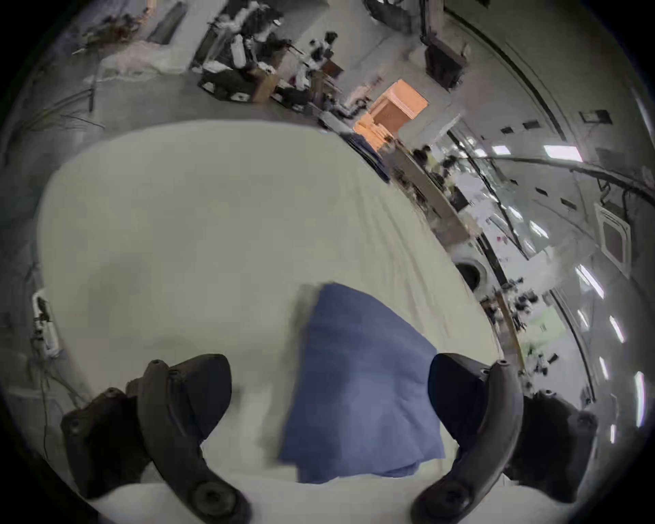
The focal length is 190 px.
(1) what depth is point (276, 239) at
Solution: That's 0.21 meters.
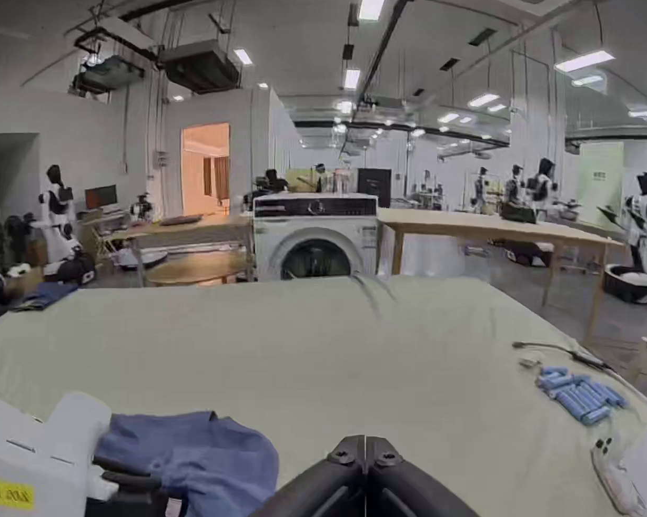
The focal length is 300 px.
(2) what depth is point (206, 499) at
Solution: That's 0.24 meters.
